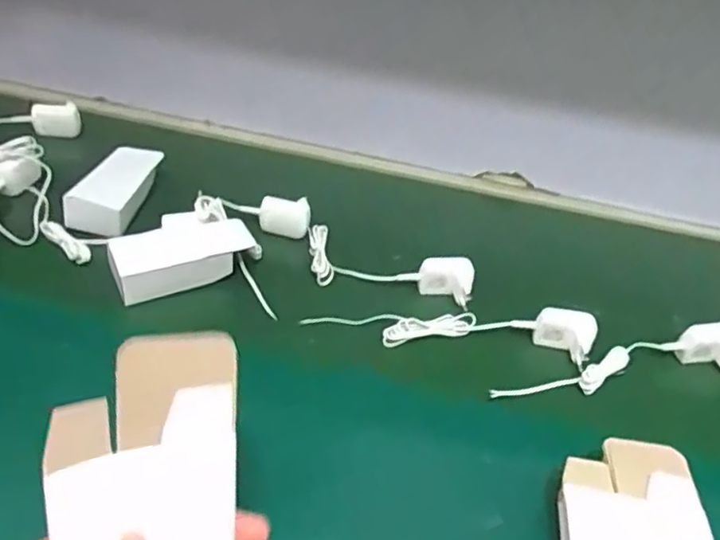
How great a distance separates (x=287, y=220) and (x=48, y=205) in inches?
11.88

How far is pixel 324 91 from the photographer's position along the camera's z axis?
1017 millimetres

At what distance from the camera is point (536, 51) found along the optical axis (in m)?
1.131

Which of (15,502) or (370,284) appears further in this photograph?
(370,284)

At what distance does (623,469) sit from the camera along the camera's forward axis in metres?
0.496

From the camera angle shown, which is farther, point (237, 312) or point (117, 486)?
point (237, 312)

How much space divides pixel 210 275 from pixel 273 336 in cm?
10.7

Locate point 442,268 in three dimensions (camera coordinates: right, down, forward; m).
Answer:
(0.093, -0.002, 0.705)

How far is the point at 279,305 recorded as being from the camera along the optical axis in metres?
0.688

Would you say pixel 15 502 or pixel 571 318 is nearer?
pixel 15 502

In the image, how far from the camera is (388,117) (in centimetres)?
111.3

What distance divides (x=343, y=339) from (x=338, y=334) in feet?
0.037

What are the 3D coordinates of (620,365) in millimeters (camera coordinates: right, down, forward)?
(272, 100, 653)

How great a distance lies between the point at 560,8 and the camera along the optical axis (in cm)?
105.3

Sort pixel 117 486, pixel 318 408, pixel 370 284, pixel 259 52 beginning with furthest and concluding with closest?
pixel 259 52 → pixel 370 284 → pixel 318 408 → pixel 117 486

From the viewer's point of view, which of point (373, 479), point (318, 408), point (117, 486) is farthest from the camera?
point (318, 408)

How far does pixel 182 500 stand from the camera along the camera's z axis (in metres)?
0.320

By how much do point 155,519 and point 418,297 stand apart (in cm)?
45.2

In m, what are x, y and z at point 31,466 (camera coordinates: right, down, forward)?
(-0.289, 0.172, 0.548)

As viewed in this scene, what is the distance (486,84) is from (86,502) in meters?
1.070

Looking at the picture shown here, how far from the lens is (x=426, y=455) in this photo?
21.38 inches

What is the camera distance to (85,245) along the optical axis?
2.266 feet

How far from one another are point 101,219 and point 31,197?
13.9cm
